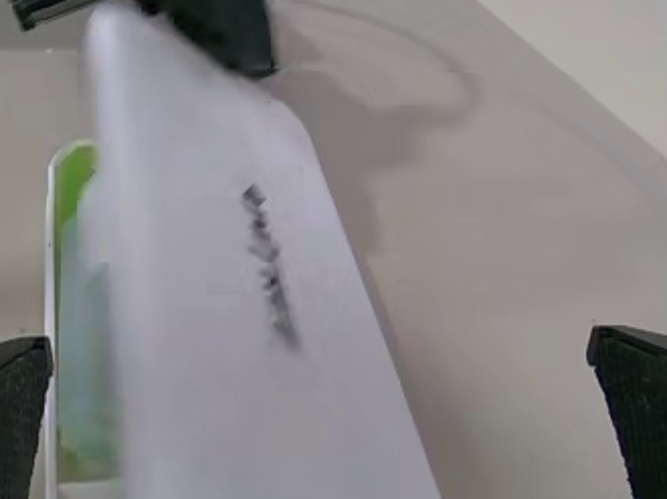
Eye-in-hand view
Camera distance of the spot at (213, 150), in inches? About 9.1 inches.
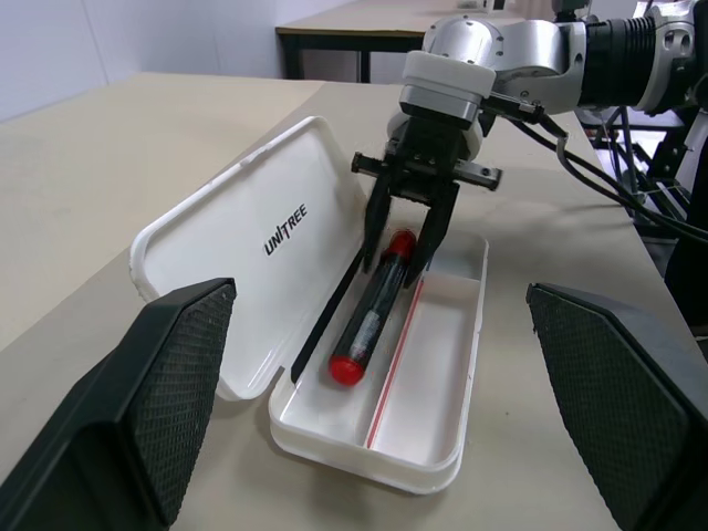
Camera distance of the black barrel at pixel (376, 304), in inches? About 9.8 inches.
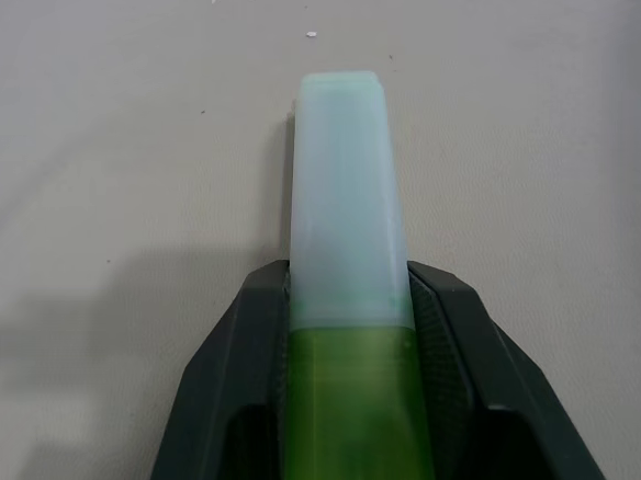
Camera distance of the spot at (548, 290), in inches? About 3.9 inches.
